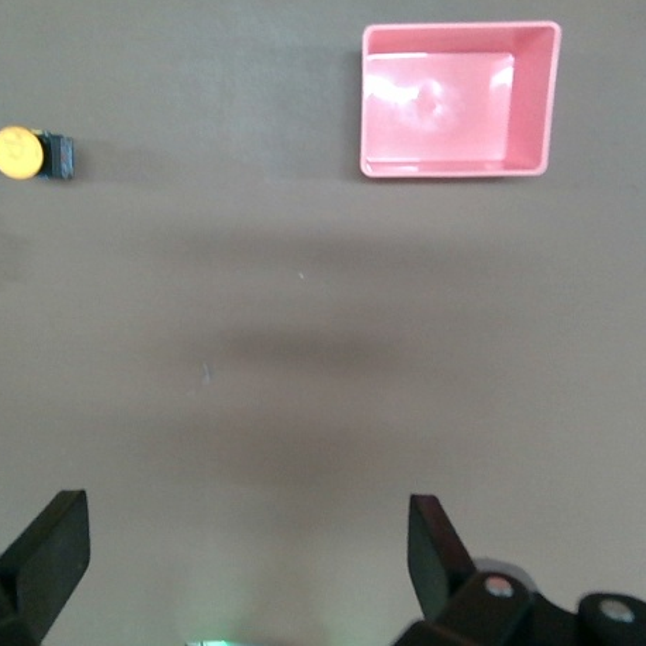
pre-approach TCP alignment for the pink box @ (457, 95): Right 159 millimetres, up 209 millimetres
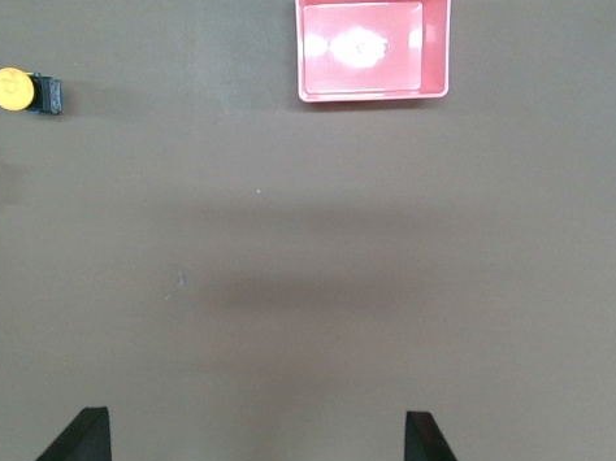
pre-approach TCP alignment for the yellow cap @ (11, 86): Left 252 millimetres, up 168 millimetres
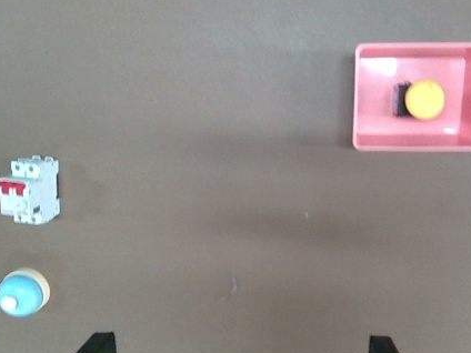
pre-approach TCP alignment for the yellow cap @ (423, 97): Right 164 millimetres, up 122 millimetres
